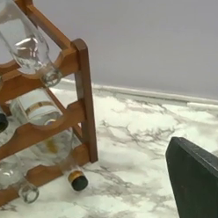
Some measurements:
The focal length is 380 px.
quick q: the rack at pixel [83, 96] under 50 inches from the cam? Return JSON. -> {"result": true}
If I'm looking through this camera, how far away is point [146, 6]? Use inches. Return JSON. -> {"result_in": 29.1}
Looking at this photo, is point [149, 35] or point [89, 210] farther from where the picture was taken? Return JSON. -> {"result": "point [149, 35]"}
Let me know the depth of point [115, 194]. Use inches. Return JSON. -> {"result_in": 27.1}
Please report the distance between the lens and point [93, 91]. Use inches. Return JSON. -> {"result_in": 35.0}
Need depth of point [184, 48] from the camera. Use inches. Return JSON. -> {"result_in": 31.0}
Can you tell how far point [103, 102] is from the camera? Use inches. Return JSON. -> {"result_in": 33.9}
